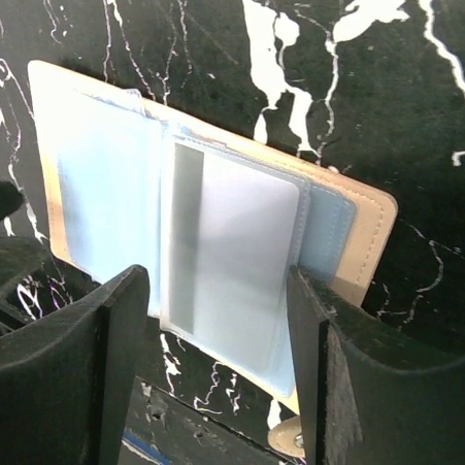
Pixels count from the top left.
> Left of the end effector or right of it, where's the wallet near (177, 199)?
left
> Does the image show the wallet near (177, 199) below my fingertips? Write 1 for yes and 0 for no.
0
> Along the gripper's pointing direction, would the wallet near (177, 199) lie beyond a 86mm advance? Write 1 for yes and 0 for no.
0
